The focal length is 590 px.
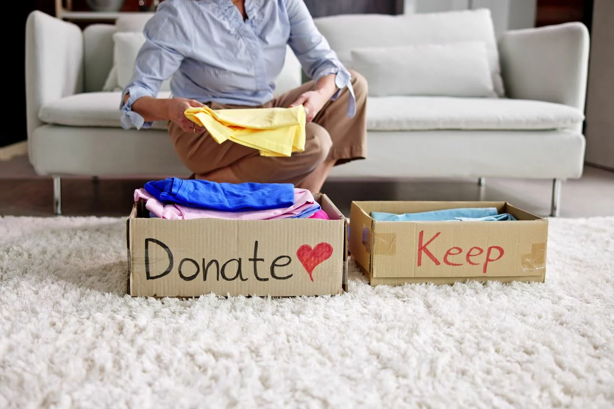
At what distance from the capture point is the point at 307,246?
41.7 inches

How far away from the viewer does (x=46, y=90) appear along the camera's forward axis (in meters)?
1.91

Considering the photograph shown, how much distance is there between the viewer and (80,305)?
1.01 m

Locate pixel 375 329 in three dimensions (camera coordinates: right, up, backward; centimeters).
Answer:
(11, -20, -94)

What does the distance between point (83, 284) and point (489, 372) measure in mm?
758

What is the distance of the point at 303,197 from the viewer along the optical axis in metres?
1.15

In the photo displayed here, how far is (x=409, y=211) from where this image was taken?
1.39 m

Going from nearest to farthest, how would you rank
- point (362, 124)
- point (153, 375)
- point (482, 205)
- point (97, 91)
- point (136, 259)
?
point (153, 375)
point (136, 259)
point (482, 205)
point (362, 124)
point (97, 91)

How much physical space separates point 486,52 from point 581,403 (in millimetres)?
1865

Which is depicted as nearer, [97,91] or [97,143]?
[97,143]

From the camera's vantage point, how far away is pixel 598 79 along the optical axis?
3113 millimetres

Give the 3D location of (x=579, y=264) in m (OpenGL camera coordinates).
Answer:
(0.62, -0.14, -1.33)

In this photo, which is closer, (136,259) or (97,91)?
(136,259)

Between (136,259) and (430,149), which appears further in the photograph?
(430,149)

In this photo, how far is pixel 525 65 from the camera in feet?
7.38

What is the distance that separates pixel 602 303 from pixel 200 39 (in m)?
1.08

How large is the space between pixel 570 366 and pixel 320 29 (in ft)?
6.18

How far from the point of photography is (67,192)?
233cm

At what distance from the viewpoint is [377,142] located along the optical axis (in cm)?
188

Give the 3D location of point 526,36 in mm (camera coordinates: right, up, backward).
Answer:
(849, 651, -2275)

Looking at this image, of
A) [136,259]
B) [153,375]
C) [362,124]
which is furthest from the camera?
[362,124]

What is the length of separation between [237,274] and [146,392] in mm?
360

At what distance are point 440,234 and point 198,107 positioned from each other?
0.56 m
